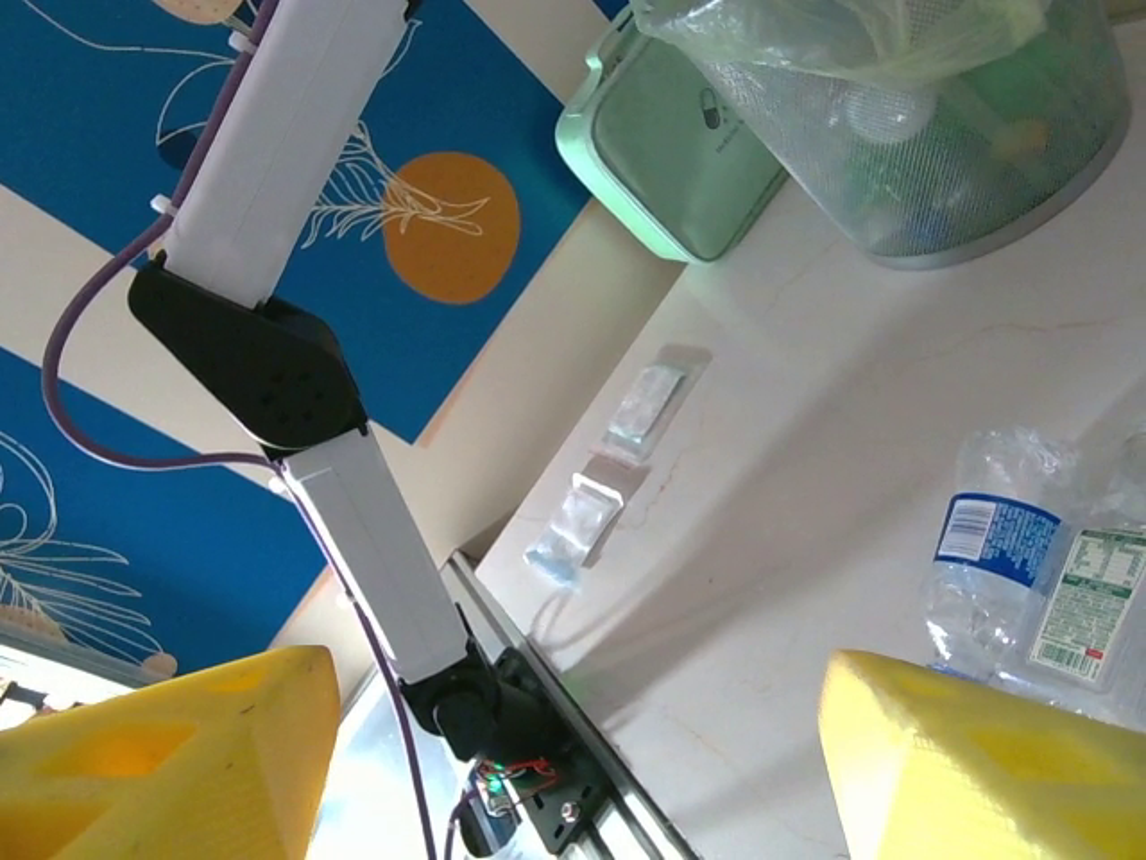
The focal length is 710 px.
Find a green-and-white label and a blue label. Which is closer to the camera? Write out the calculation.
Green-and-white label: pixel (1103, 565), depth ≈ 31.4 cm
Blue label: pixel (1000, 536), depth ≈ 35.8 cm
Comparison: 31.4 < 35.8
Closer: green-and-white label
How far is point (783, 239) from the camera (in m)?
0.732
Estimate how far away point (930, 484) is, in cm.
46.3
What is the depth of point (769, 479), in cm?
56.8
